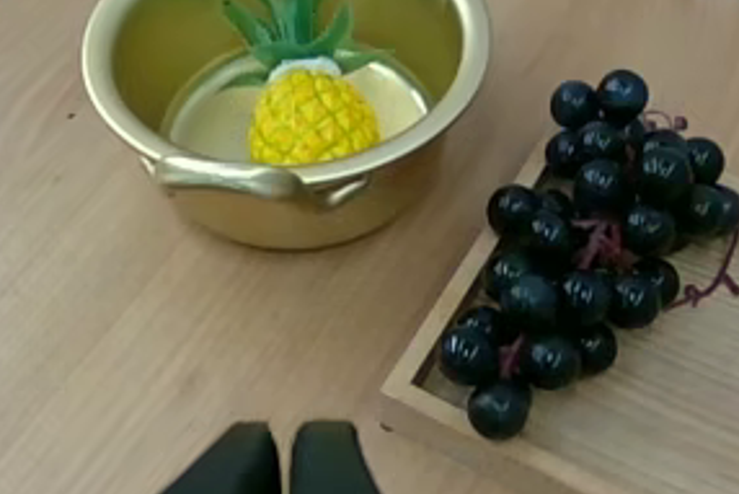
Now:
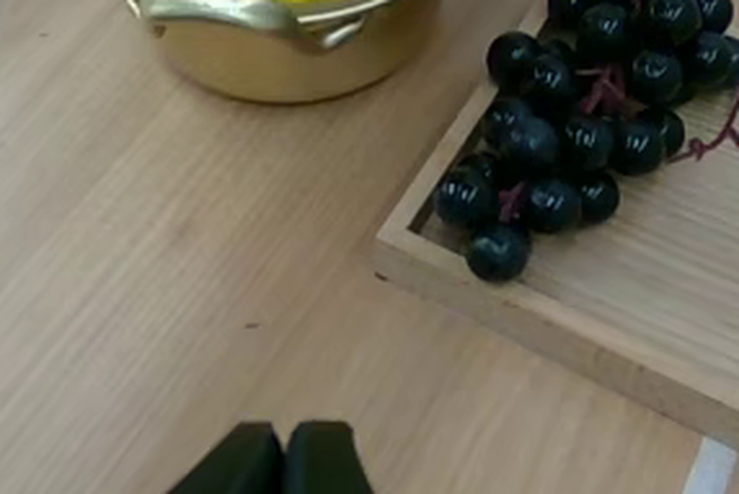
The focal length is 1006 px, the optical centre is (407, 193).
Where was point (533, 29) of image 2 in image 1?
[531, 179]
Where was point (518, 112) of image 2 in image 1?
[516, 267]
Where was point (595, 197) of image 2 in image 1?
[593, 350]
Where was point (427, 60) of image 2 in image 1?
[430, 204]
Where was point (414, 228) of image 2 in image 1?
[417, 382]
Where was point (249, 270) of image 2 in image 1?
[256, 420]
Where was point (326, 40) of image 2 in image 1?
[331, 197]
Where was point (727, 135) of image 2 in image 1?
[721, 282]
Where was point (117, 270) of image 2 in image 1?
[127, 420]
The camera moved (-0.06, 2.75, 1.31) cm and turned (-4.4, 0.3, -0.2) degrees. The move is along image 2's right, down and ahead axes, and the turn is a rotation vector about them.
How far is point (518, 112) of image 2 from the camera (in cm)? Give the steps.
Match in image 1: (516, 267)
Lens distortion: small
Without the rotation = (516, 267) rotated by (4.4, -0.3, 0.2) degrees = (510, 190)
Parallax in y = 190 - 112 = 78 px
Pixels from centre = 190 - 193 = -3 px
Depth = (focal length * move down - pixels from centre * move ahead) / parallax = (1006 * 2.75 - (-3) * 1.31) / 78 = (2766.5 - (-3.93)) / 78 = 2770.43 / 78 = 35.5 cm
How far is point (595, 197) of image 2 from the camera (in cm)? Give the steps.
Match in image 1: (593, 350)
Lens distortion: small
Without the rotation = (593, 350) rotated by (4.4, -0.3, 0.2) degrees = (586, 272)
Parallax in y = 272 - 197 = 75 px
Pixels from centre = 272 - 193 = 79 px
Depth = (focal length * move down - pixels from centre * move ahead) / parallax = (1006 * 2.75 - 79 * 1.31) / 75 = (2766.5 - 103.49) / 75 = 2663.01 / 75 = 35.5 cm
